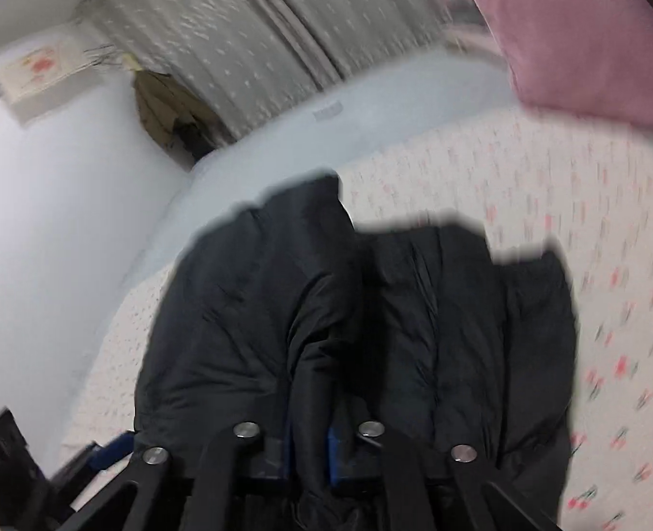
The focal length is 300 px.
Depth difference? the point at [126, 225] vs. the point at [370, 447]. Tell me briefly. The difference in camera distance, the point at [126, 225] minus the point at [370, 447], is 1.489 m.
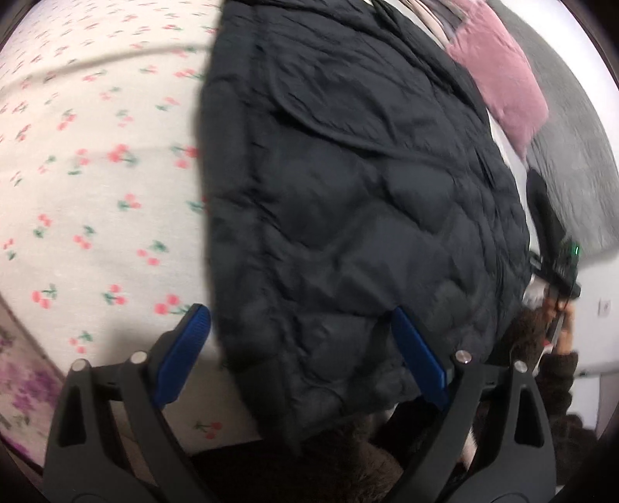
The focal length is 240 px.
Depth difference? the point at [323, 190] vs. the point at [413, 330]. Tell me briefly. The difference in camera distance, the point at [323, 190] minus the point at [413, 330], is 0.036 m.
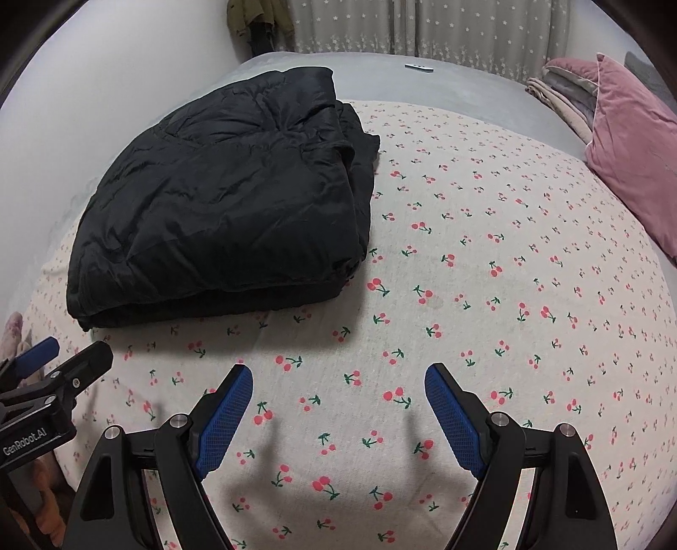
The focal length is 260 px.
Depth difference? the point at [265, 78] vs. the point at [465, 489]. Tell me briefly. The difference in camera distance, the point at [265, 78] minus the point at [465, 489], is 0.071 m.
